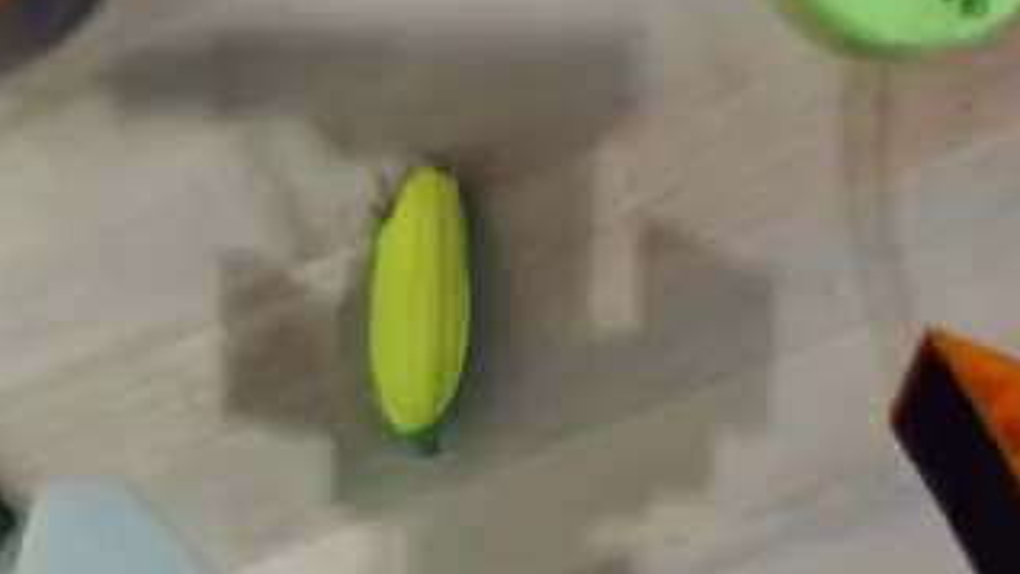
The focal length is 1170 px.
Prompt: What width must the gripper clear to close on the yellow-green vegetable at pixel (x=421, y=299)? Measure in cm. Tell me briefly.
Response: The width of the yellow-green vegetable at pixel (x=421, y=299) is 3.4 centimeters.

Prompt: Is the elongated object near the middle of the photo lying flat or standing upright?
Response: It is lying flat on the surface.

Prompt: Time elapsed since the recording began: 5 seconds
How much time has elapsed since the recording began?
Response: 5 seconds

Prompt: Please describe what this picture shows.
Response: A blurry view from above shows a ridged, elongated yellow-green object with a dark green end on a pale wood-like surface, with parts of green, orange-and-black and pale bluish objects at the edges.

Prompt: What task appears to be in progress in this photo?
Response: Possibly picking up a toy vegetable

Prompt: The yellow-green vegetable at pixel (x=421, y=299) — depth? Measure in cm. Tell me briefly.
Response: The yellow-green vegetable at pixel (x=421, y=299) lies at roughly 37.3 centimeters from the camera.

